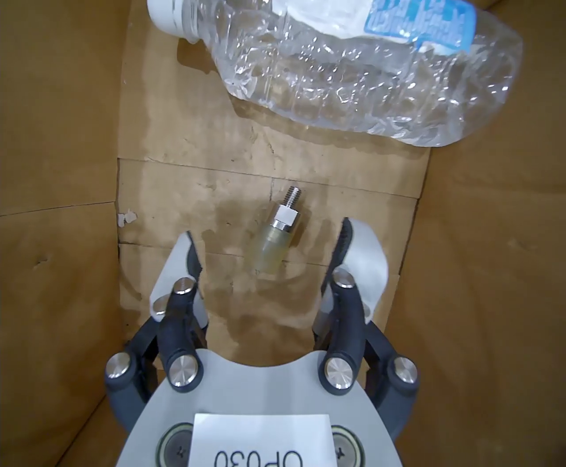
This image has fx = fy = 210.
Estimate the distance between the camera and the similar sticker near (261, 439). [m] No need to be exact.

0.05

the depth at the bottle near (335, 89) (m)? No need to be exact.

0.11

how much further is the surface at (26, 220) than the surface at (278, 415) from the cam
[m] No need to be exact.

0.04

